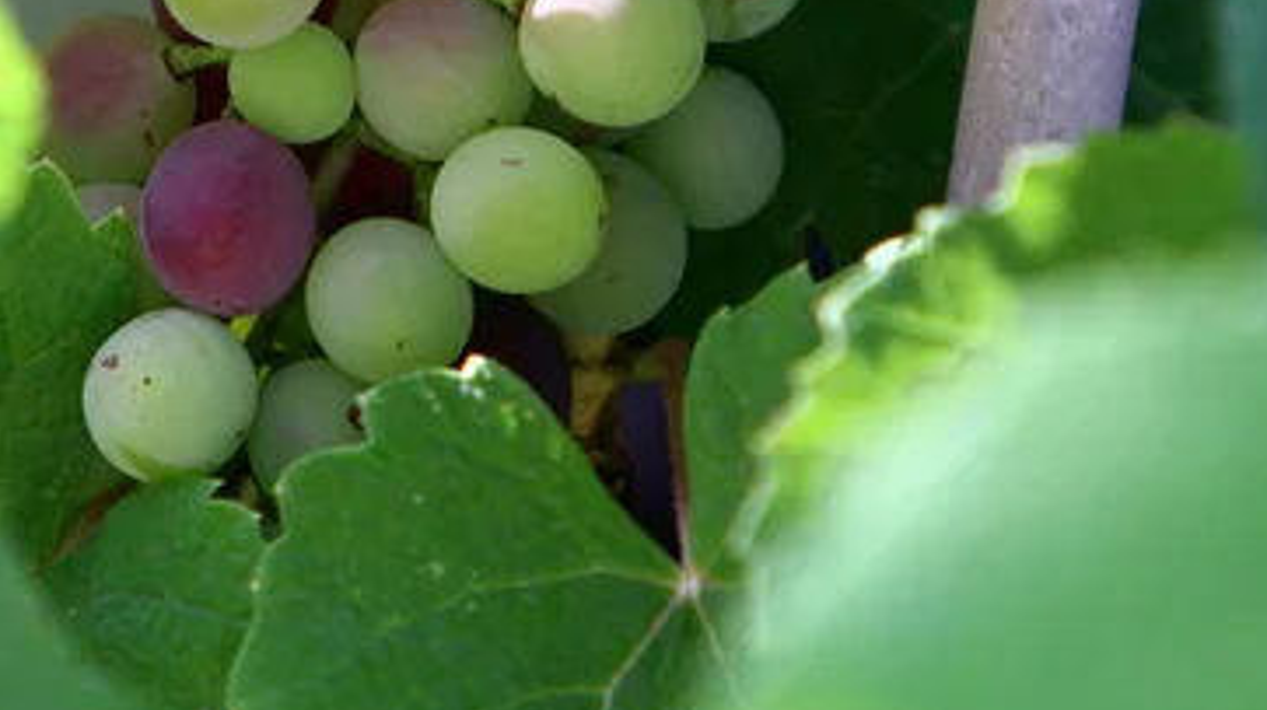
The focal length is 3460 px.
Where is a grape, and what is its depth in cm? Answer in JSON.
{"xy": [229, 218], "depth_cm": 26.2}
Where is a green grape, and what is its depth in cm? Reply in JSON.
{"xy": [610, 36], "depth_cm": 25.5}
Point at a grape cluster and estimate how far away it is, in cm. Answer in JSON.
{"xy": [411, 106], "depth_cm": 26.5}
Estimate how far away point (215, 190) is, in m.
0.26
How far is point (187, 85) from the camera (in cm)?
28.7
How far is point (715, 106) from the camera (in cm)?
27.5
